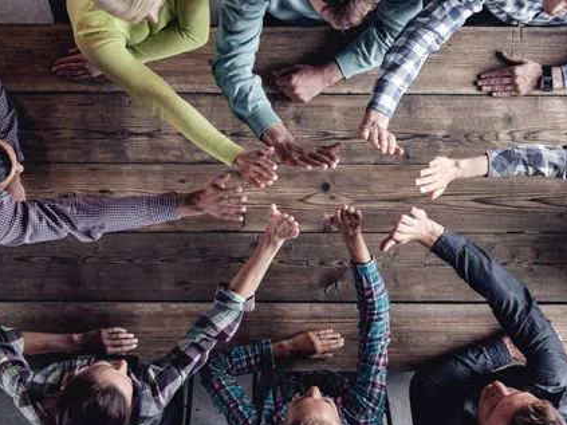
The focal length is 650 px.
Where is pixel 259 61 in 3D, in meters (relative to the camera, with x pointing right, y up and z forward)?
(-0.09, 0.57, 2.41)

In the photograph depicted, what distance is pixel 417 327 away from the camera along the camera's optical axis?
2389mm

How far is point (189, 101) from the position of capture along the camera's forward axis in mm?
2404

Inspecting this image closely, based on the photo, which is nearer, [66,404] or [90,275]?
[66,404]

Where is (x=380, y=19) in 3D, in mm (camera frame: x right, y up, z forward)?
(339, 677, 2247)

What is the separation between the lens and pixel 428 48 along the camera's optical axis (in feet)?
7.10

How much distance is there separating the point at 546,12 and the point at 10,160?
1.79m

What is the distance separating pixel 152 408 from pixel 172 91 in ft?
3.50

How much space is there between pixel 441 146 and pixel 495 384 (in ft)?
2.82

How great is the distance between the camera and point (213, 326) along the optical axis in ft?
7.34

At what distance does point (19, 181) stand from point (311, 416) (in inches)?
52.4

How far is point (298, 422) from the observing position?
6.83ft

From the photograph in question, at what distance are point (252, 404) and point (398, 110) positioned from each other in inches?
47.8

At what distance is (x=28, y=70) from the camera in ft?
7.98

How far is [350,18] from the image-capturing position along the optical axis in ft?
5.89

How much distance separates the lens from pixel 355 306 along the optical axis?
2401 mm

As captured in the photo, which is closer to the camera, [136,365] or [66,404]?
[66,404]

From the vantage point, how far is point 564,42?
2.36 meters

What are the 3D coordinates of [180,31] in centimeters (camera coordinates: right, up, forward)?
(-35, 62, 221)

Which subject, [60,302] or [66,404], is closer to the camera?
[66,404]

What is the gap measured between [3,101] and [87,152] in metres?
0.34
